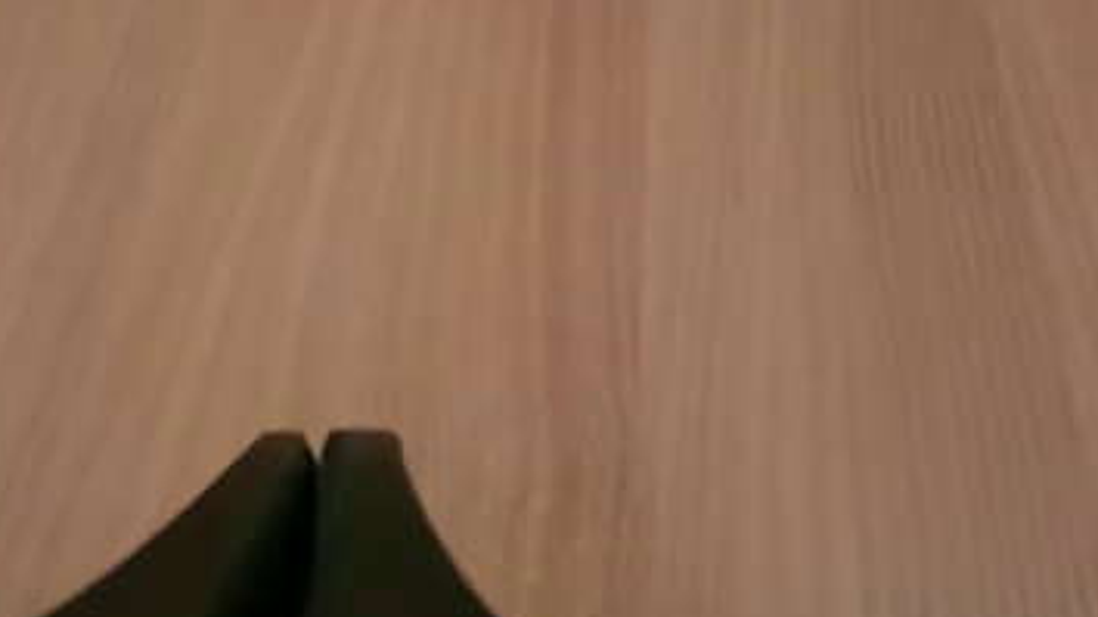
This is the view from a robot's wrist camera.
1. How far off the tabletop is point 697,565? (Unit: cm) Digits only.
0.0
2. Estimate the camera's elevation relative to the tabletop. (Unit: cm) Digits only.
20.3
